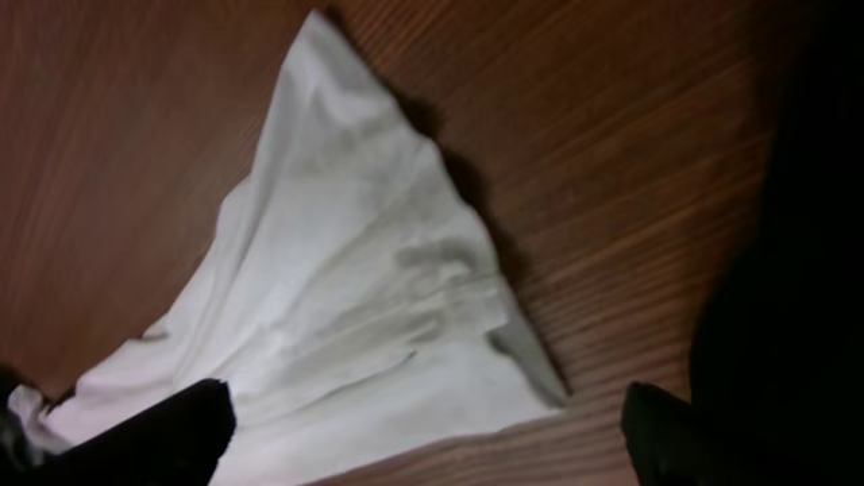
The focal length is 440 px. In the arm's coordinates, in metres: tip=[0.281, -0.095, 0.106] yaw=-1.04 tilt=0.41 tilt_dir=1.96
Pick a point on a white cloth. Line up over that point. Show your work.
White cloth: pixel (343, 309)
Going straight down, the gripper lands at: (533, 233)
Gap right in the image ≈ -0.102 m
Gap up in the image ≈ -0.061 m
Image right, in the arm's axes = (cos(yaw), sin(yaw)) = (cos(-1.04), sin(-1.04)) = (0.506, -0.862)
Image up, in the arm's axes = (-sin(yaw), cos(yaw)) = (0.862, 0.506)
Move = gap right × image right + gap up × image up = -0.102 × (0.506, -0.862) + (-0.061) × (0.862, 0.506) = (-0.104, 0.057) m
Target = tip + move = (0.281, -0.095) + (-0.104, 0.057) = (0.177, -0.038) m
Length of the move = √((-0.104)² + 0.057²) = 0.119 m
Lined up before moving (within 0.02 m)? 0.119 ≥ 0.02, so no
